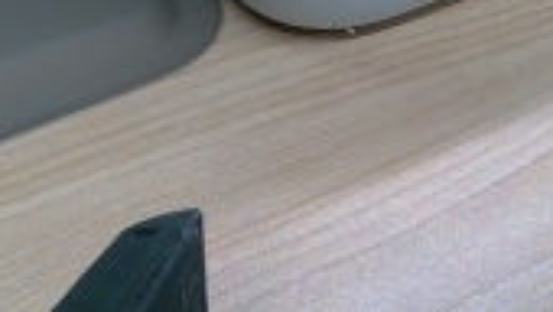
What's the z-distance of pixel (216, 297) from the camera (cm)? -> 13.1 centimetres.
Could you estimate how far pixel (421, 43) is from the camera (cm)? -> 18.4 centimetres.
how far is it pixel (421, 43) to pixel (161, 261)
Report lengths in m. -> 0.120 metres.
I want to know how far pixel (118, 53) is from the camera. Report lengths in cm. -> 17.9 centimetres.
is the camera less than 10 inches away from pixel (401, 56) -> Yes.
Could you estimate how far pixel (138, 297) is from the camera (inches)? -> 2.9 inches.
